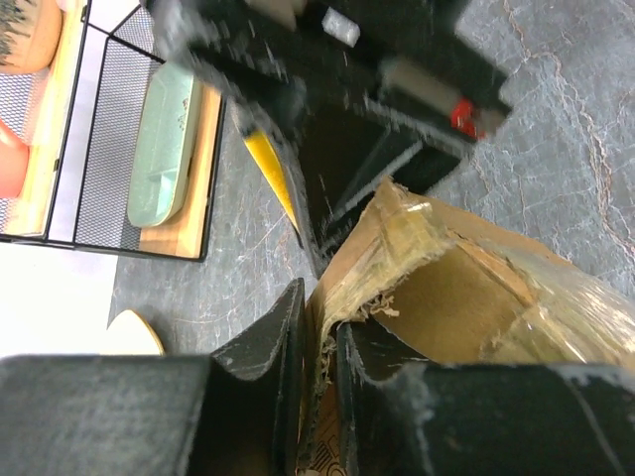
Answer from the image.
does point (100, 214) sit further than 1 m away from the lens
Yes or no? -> no
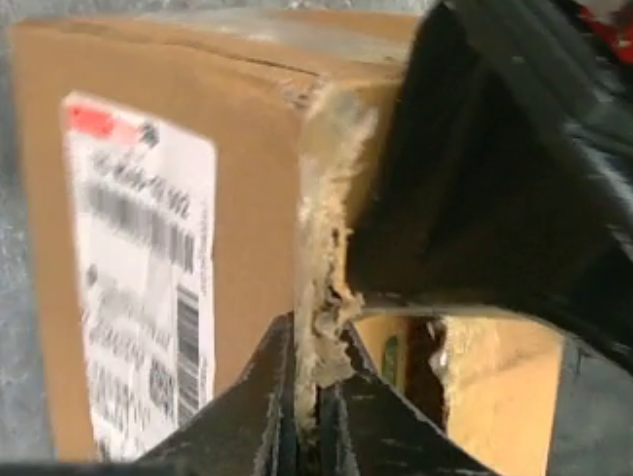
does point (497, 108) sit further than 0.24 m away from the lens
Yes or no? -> no
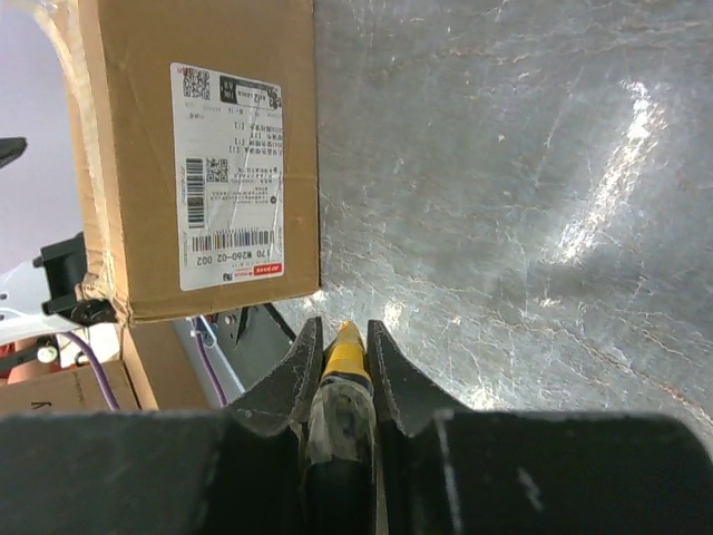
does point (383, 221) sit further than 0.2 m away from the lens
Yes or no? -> yes
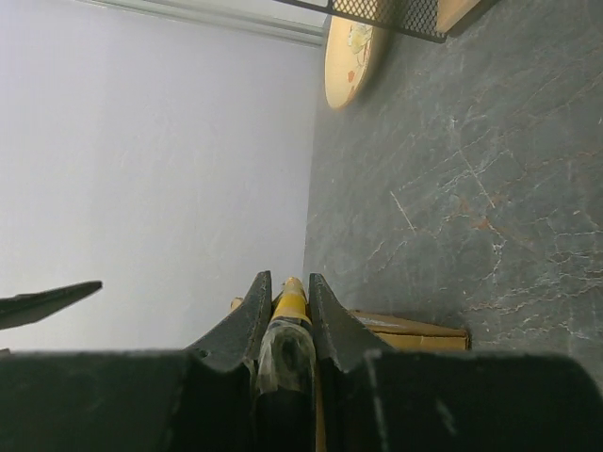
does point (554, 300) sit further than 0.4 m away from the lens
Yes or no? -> no
